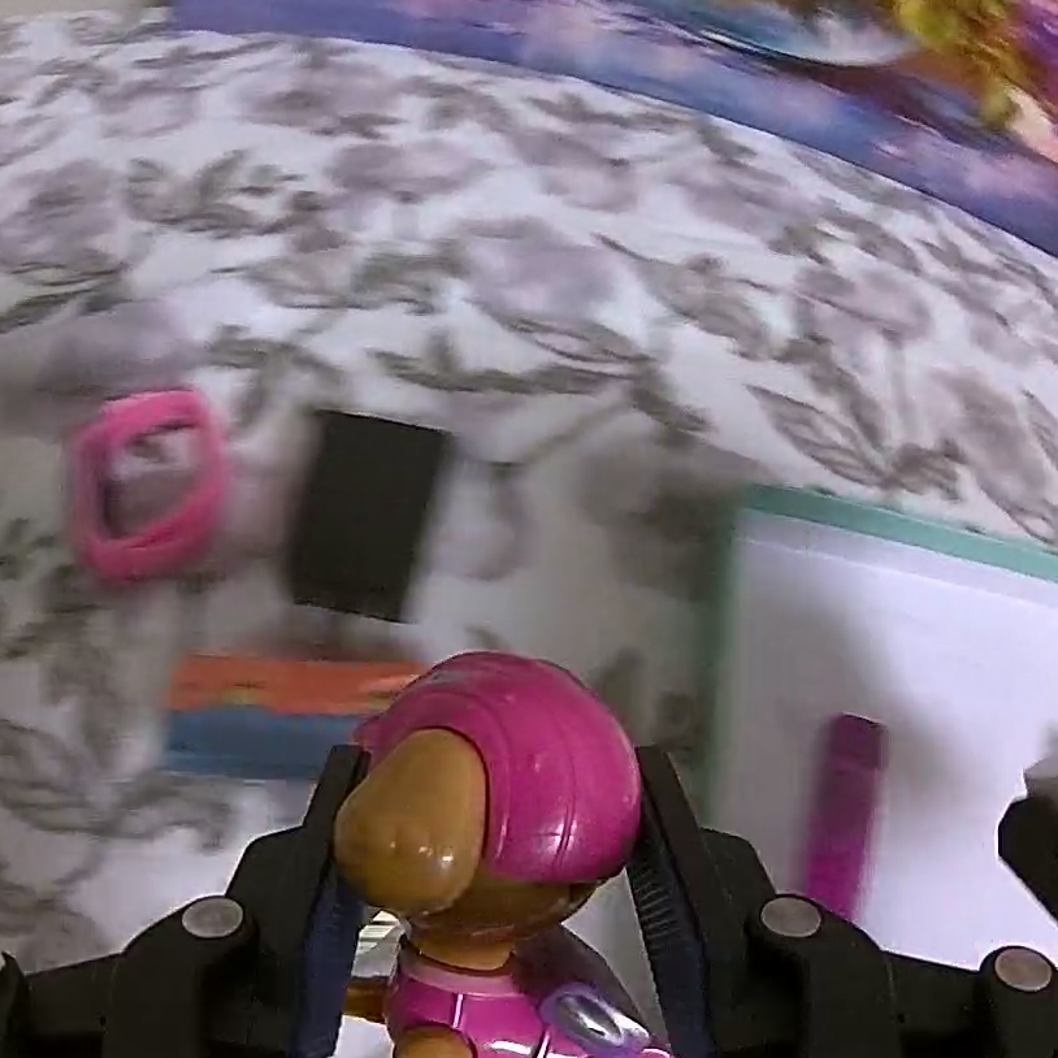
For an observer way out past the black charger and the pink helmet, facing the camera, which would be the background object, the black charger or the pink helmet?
The pink helmet
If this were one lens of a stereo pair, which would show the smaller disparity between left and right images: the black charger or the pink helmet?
The black charger
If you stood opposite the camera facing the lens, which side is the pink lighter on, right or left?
Left
